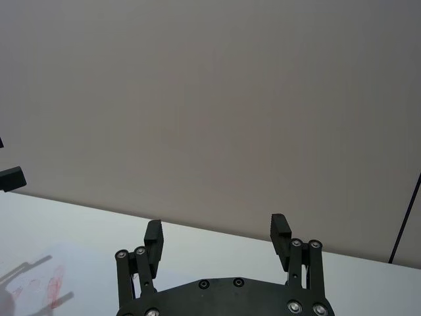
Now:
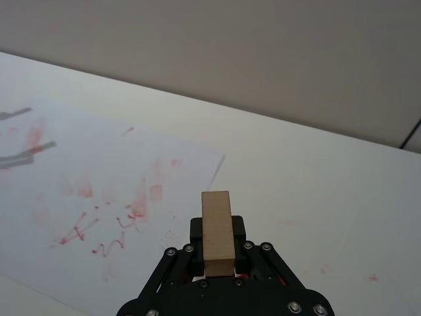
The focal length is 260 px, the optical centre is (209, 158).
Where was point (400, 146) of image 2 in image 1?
[389, 261]
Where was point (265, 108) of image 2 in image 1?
[261, 233]
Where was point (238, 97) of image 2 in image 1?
[236, 225]
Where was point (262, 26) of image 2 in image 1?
[249, 172]
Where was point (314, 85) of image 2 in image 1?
[299, 214]
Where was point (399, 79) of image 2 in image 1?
[368, 206]
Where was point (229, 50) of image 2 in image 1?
[224, 190]
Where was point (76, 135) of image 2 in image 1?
[93, 283]
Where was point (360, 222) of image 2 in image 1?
out of view
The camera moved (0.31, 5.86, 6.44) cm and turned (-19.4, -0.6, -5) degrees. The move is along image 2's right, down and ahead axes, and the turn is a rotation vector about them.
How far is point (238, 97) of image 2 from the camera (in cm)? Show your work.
Same point in image 1: (236, 225)
Lens distortion: small
With the camera's turn undone = (236, 225) rotated by (19.4, 0.6, 5) degrees = (236, 138)
Shift in y = 138 - 97 = 41 px
Pixels from centre = 138 - 158 = -20 px
Depth = (focal length · move down - pixels from centre · move ahead) / shift = (260 · 5.86 - (-20) · 6.44) / 41 = (1523.6 - (-128.8)) / 41 = 1652.4 / 41 = 40.3 cm
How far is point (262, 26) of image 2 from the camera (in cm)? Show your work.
Same point in image 1: (249, 172)
Lens distortion: small
With the camera's turn undone = (249, 172) rotated by (19.4, 0.6, 5) degrees = (256, 86)
Shift in y = 86 - 26 = 60 px
Pixels from centre = 86 - 158 = -72 px
Depth = (focal length · move down - pixels from centre · move ahead) / shift = (260 · 5.86 - (-72) · 6.44) / 60 = (1523.6 - (-463.68)) / 60 = 1987.28 / 60 = 33.1 cm
